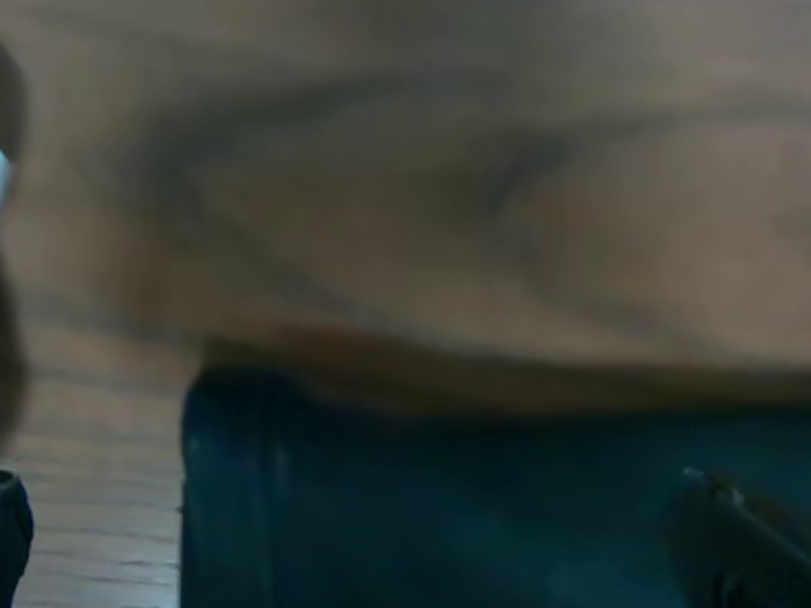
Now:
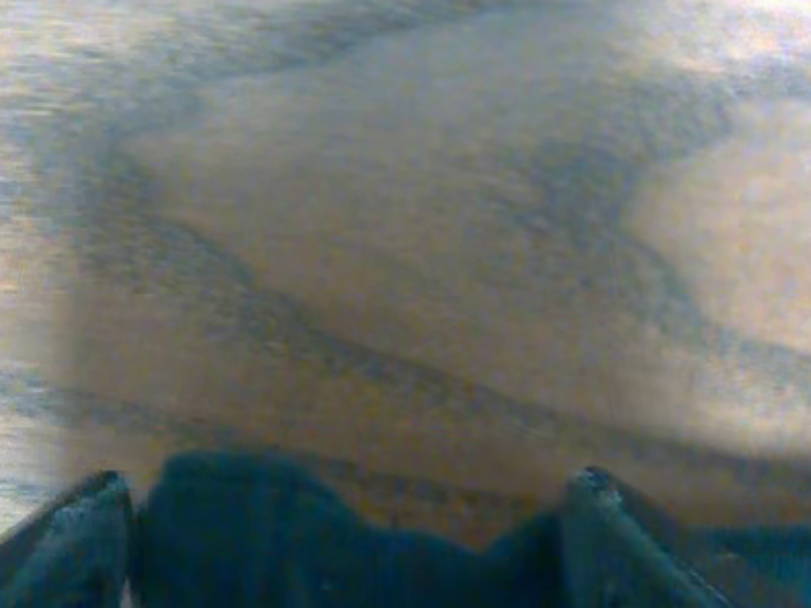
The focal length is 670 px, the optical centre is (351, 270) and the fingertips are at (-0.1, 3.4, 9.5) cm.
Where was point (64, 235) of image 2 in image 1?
[138, 221]
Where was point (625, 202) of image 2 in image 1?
[503, 204]
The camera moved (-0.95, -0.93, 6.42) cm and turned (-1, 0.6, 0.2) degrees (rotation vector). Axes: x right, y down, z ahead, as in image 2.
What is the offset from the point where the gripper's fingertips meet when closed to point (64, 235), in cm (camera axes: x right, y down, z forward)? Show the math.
Match in image 1: (138, 221)
Lens distortion: small
With the camera's turn undone = (138, 221) rotated by (1, -0.6, -0.2) degrees = (130, 210)
Parallax in x = 130 - 64 = 66 px
Pixels from centre = 130 - 351 = -221 px
Depth = (focal length * move right - pixels from centre * move ahead) / parallax = (670 * (-0.95) - (-221) * 6.42) / 66 = (-636.5 - (-1418.82)) / 66 = 782.32 / 66 = 11.9 cm
Right of the camera = (x - centre x) * depth / focal length = (64 - 351) * 11.9 / 670 = -5.1 cm
Down from the camera = (y - centre y) * depth / focal length = (235 - 270) * 11.9 / 670 = -0.6 cm
From the fingertips = (right, down, depth) - fingertips = (-5.1, -0.6, 11.9) - (-0.1, 3.4, 9.5) = (-5.0, -4.0, 2.4) cm
Between the fingers? no
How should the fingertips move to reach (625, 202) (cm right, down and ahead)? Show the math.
Match in image 1: (503, 204)
Lens distortion: small
With the camera's turn undone = (503, 204) rotated by (1, -0.6, -0.2) degrees = (496, 192)
Parallax in x = 496 - 625 = -129 px
Pixels from centre = 496 - 351 = 145 px
Depth = (focal length * move right - pixels from centre * move ahead) / parallax = (670 * (-0.95) - 145 * 6.42) / (-129) = (-636.5 - 930.9) / (-129) = -1567.4 / (-129) = 12.2 cm
Right of the camera = (x - centre x) * depth / focal length = (625 - 351) * 12.2 / 670 = 5.0 cm
Down from the camera = (y - centre y) * depth / focal length = (202 - 270) * 12.2 / 670 = -1.2 cm
From the fingertips = (right, down, depth) - fingertips = (5.0, -1.2, 12.2) - (-0.1, 3.4, 9.5) = (5.1, -4.6, 2.7) cm
Between the fingers? no
